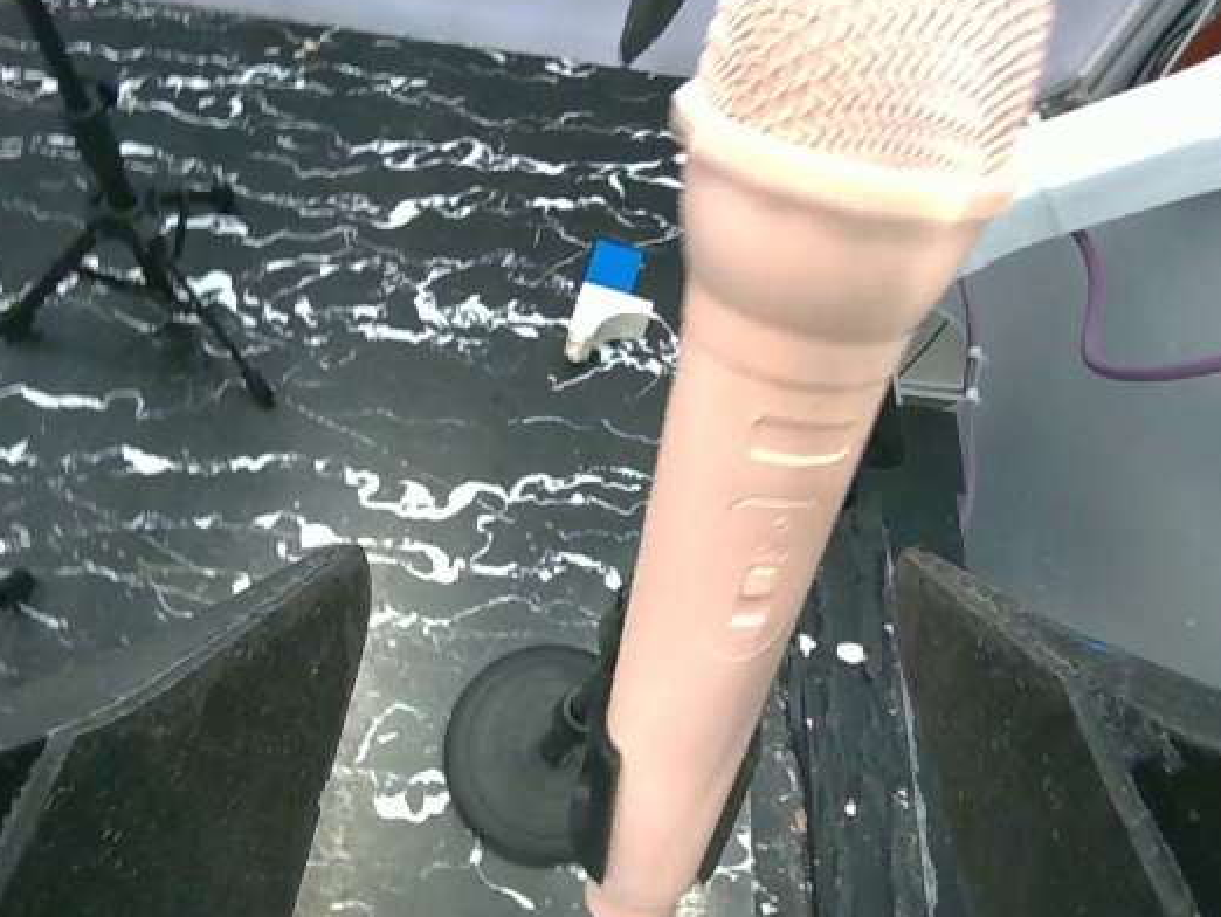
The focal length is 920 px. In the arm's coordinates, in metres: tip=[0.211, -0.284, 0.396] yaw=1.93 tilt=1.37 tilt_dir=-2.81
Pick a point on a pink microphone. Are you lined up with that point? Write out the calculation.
Pink microphone: pixel (857, 101)
Spot straight below the gripper: (507, 832)
Gap right in the picture: about 0.017 m
Gap up in the picture: about 0.037 m
Picture right, in the arm's axes = (cos(yaw), sin(yaw)) = (cos(1.93), sin(1.93)) = (-0.352, 0.936)
Picture up, in the arm's axes = (-sin(yaw), cos(yaw)) = (-0.936, -0.352)
Move = gap right * picture right + gap up * picture up = 0.017 * (-0.352, 0.936) + 0.037 * (-0.936, -0.352) = (-0.041, 0.003) m
Goal = tip + move = (0.211, -0.284) + (-0.041, 0.003) = (0.170, -0.281) m
Distance to move = sqrt((-0.041)^2 + 0.003^2) = 0.041 m
Lined up (within 0.02 m)? 0.041 >= 0.02, so no
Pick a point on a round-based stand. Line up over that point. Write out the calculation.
Round-based stand: pixel (508, 780)
Spot straight below the gripper: (507, 832)
Gap right in the picture: about -0.001 m
Gap up in the picture: about 0.026 m
Picture right, in the arm's axes = (cos(yaw), sin(yaw)) = (cos(1.93), sin(1.93)) = (-0.352, 0.936)
Picture up, in the arm's axes = (-sin(yaw), cos(yaw)) = (-0.936, -0.352)
Move = gap right * picture right + gap up * picture up = -0.001 * (-0.352, 0.936) + 0.026 * (-0.936, -0.352) = (-0.024, -0.010) m
Goal = tip + move = (0.211, -0.284) + (-0.024, -0.010) = (0.187, -0.294) m
Distance to move = sqrt((-0.024)^2 + (-0.010)^2) = 0.026 m
Lined up already (within 0.02 m)? 0.026 >= 0.02, so no
